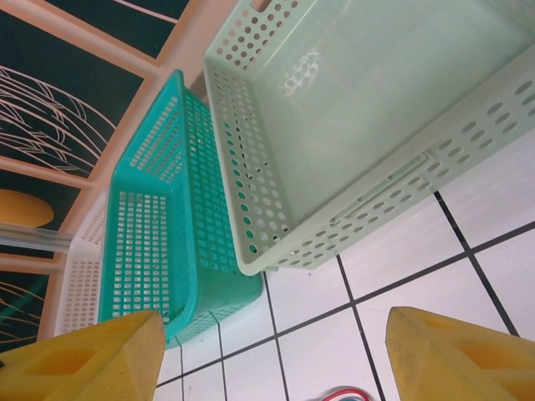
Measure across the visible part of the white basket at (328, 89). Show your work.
Physical span ≈ 26.2 cm
Opposite edges: (217, 137), (517, 137)
Apparent span = 517 − 217 = 300 px
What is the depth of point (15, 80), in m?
0.517
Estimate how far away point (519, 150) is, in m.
0.210
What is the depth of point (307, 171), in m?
0.353
